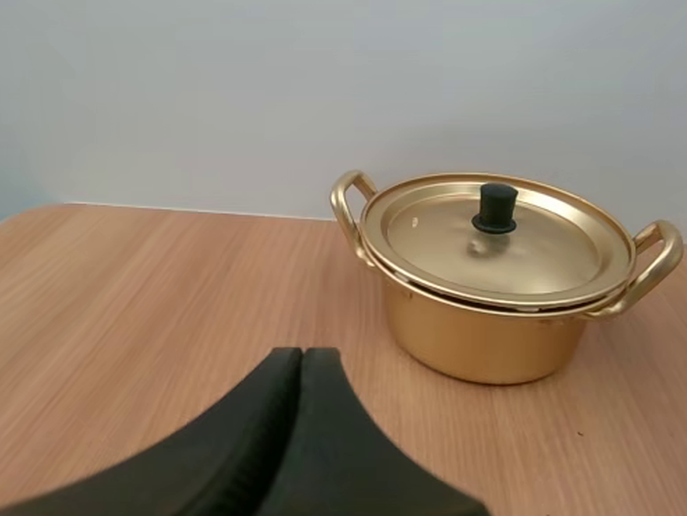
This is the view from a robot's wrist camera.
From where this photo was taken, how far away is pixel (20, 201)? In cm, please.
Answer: 53.8 cm
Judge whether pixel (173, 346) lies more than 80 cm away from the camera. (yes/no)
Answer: No
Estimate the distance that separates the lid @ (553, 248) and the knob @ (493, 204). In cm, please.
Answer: 4.4 cm
